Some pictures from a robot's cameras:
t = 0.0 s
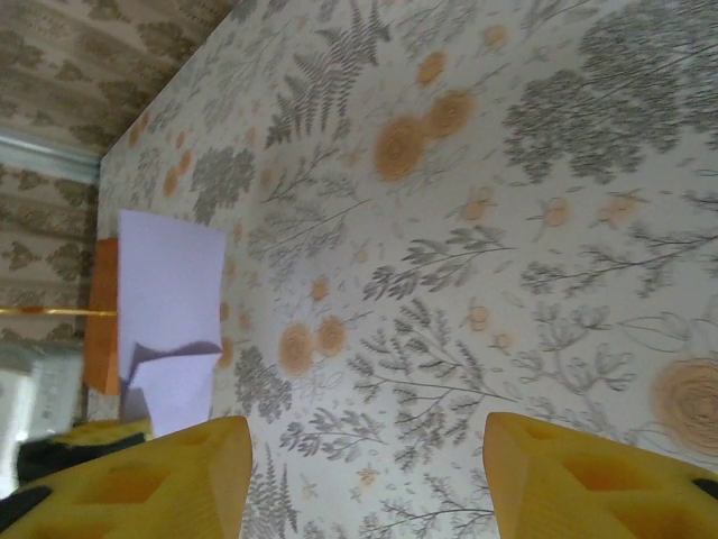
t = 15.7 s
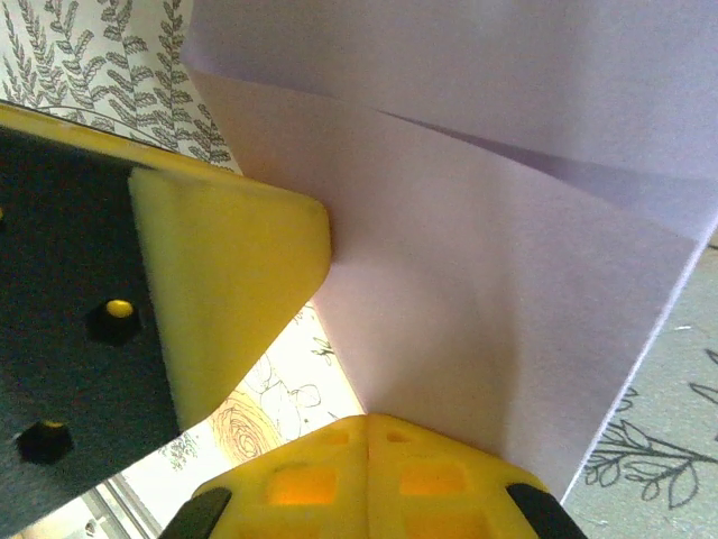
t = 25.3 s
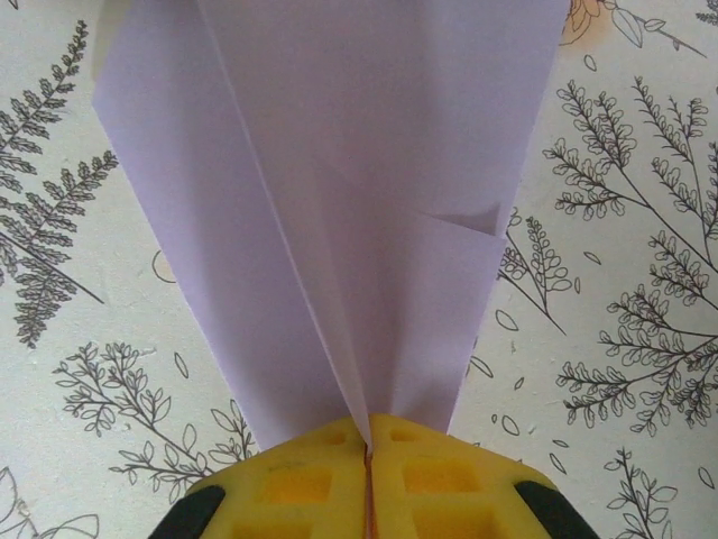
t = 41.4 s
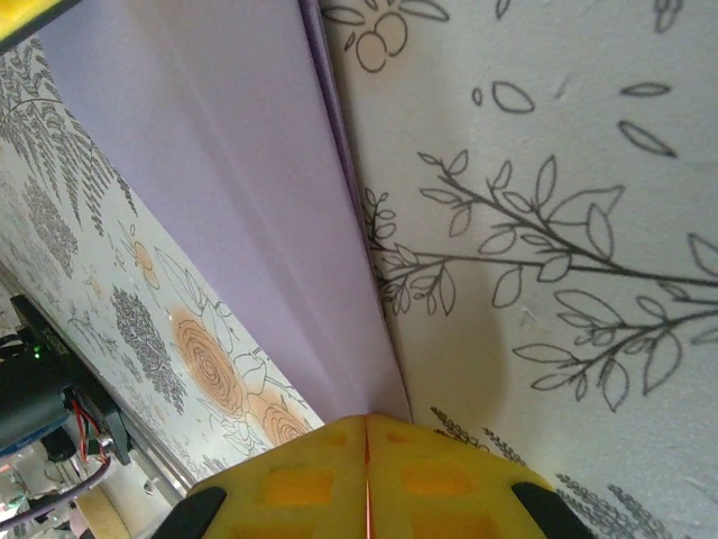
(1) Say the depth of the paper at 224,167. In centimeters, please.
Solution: 9 cm
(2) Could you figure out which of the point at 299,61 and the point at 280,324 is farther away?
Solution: the point at 280,324
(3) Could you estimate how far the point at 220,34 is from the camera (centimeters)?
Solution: 7 cm
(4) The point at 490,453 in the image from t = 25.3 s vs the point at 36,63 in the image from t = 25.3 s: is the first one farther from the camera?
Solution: no
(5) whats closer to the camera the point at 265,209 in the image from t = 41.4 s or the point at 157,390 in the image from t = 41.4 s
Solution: the point at 265,209 in the image from t = 41.4 s
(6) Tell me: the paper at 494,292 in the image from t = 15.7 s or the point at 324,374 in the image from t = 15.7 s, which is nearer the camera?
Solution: the paper at 494,292 in the image from t = 15.7 s
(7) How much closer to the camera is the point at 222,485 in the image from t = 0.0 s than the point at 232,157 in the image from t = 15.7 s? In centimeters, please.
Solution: 2 cm
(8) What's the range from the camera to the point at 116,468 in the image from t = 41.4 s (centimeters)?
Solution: 40 cm
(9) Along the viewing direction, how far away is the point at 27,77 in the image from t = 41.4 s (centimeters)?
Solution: 15 cm
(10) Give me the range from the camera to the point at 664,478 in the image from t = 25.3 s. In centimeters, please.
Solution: 10 cm
